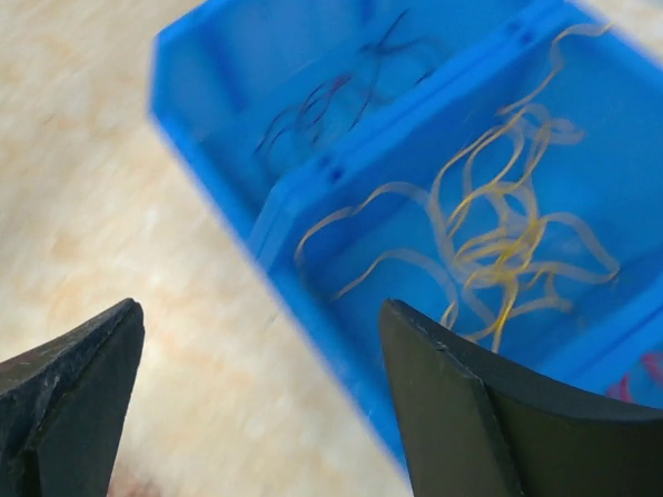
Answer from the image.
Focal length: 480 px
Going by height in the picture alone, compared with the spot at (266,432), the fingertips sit higher.
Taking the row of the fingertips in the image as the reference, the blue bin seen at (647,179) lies above it.
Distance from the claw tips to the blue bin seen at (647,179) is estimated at 0.272 meters.
